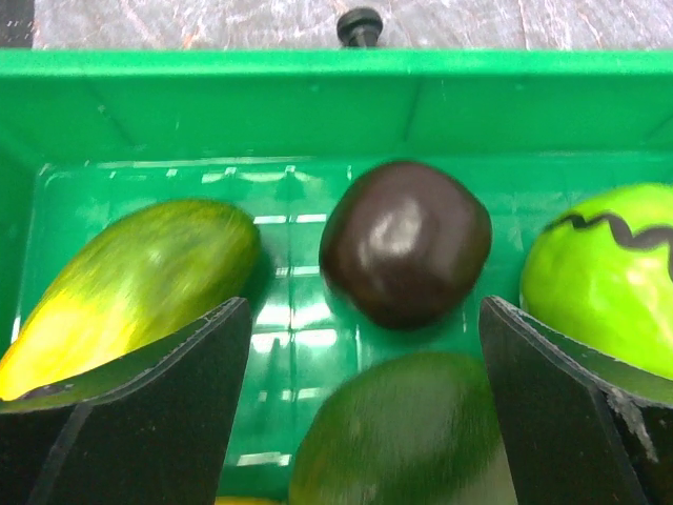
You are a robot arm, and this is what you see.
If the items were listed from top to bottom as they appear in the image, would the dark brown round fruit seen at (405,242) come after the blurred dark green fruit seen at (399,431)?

No

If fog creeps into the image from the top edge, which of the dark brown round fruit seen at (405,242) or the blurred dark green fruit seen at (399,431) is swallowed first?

The dark brown round fruit

